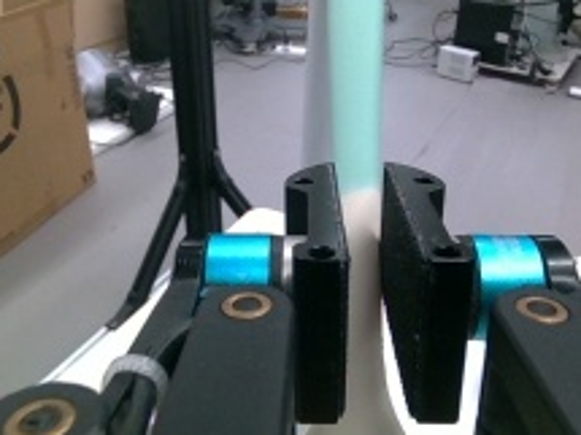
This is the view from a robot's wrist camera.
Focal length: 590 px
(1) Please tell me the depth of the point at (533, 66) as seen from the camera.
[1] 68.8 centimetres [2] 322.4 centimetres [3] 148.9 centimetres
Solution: [2]
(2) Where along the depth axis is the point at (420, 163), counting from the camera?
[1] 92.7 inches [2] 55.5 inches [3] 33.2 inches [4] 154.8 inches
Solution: [1]
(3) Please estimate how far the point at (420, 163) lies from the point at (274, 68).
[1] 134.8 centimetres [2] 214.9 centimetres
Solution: [1]
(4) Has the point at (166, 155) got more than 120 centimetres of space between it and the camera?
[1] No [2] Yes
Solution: [2]
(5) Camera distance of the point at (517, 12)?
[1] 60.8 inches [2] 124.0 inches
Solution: [2]
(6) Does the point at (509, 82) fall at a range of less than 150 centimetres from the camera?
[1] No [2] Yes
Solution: [1]
